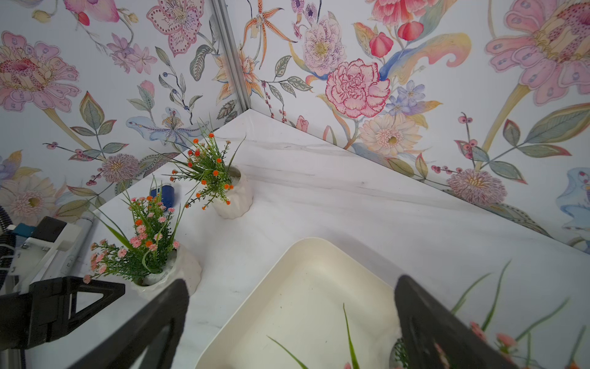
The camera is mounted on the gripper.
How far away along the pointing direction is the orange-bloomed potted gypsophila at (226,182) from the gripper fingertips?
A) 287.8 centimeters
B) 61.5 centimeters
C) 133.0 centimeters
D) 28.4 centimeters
D
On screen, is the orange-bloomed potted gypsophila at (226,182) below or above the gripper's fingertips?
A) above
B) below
A
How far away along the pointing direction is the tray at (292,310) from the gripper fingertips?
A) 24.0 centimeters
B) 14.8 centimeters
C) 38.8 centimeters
B
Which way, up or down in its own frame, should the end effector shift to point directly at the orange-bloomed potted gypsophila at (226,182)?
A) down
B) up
A
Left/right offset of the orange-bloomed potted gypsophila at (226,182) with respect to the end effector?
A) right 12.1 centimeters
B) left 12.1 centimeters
B
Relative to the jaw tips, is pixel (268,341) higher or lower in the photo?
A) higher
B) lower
B
